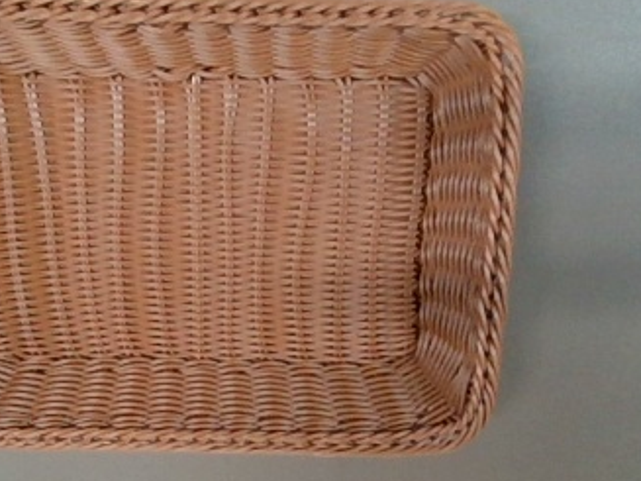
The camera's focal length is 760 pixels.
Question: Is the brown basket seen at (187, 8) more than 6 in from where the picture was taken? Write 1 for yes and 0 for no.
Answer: 1

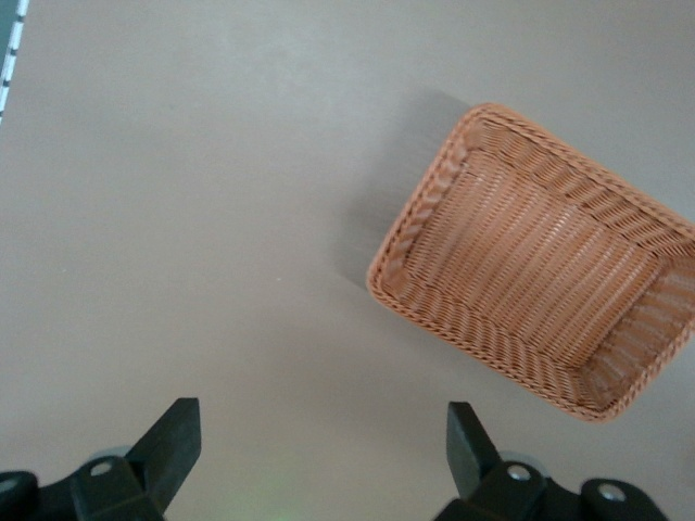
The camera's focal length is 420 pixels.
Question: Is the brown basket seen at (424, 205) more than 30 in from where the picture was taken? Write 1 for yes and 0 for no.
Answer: 0

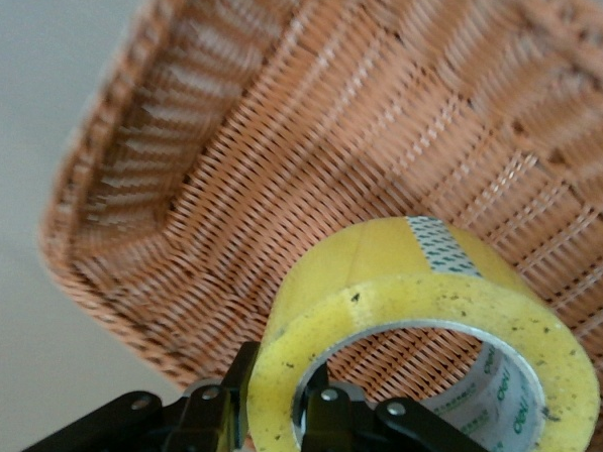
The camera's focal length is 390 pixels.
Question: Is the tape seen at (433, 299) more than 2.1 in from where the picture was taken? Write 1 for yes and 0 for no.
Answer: 1

